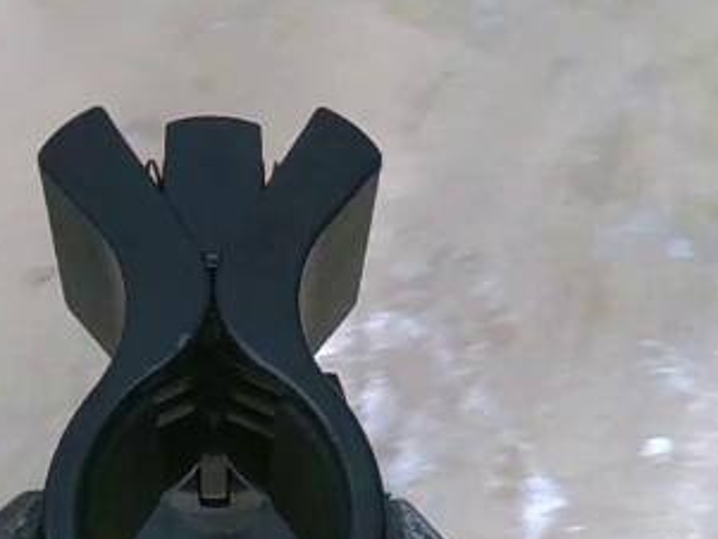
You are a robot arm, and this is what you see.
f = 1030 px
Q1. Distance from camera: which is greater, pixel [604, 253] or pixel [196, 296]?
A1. Pixel [604, 253].

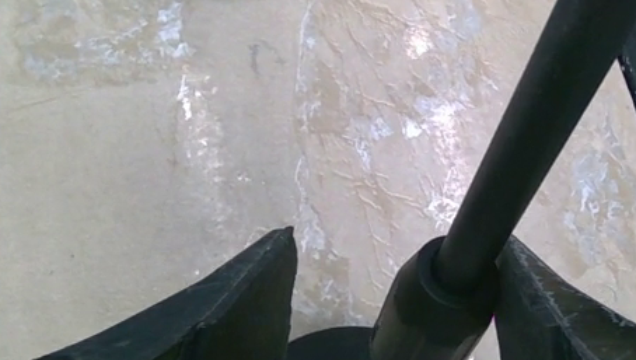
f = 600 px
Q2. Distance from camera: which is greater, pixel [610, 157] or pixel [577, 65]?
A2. Pixel [610, 157].

